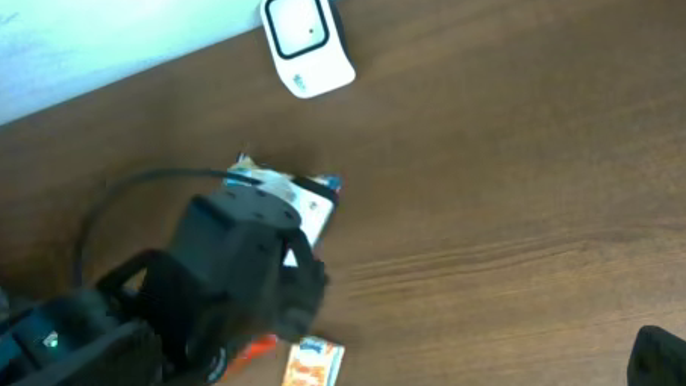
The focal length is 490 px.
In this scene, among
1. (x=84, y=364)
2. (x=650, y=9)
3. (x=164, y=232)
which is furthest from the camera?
(x=164, y=232)

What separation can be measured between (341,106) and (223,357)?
406mm

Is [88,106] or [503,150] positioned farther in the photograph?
[88,106]

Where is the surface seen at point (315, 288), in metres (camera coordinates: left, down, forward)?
(0.021, 0.077, 0.404)

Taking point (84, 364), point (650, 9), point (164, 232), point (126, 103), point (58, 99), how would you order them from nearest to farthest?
point (84, 364)
point (650, 9)
point (164, 232)
point (126, 103)
point (58, 99)

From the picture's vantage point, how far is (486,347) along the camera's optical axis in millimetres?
502

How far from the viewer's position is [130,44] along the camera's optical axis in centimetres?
76.0

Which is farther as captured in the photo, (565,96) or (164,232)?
(164,232)

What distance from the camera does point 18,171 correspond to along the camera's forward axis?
2.828 ft

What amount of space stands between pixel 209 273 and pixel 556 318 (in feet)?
1.182

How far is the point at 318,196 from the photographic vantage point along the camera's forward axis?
0.398 m

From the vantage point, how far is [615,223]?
48.1 centimetres

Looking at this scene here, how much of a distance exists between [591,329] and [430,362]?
0.167m

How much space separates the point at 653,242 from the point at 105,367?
0.515 m

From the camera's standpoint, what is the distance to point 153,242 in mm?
711

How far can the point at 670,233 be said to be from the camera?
45.9cm

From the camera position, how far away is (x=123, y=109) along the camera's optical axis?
0.807m

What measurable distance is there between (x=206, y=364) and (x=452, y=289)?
305 millimetres

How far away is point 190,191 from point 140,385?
2.101ft

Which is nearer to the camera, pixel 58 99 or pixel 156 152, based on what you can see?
pixel 156 152

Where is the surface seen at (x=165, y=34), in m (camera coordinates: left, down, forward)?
(0.260, -0.236, 0.745)

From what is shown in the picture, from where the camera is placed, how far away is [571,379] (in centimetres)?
46.4

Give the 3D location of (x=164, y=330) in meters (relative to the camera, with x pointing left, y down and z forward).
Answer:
(0.101, 0.079, 0.297)
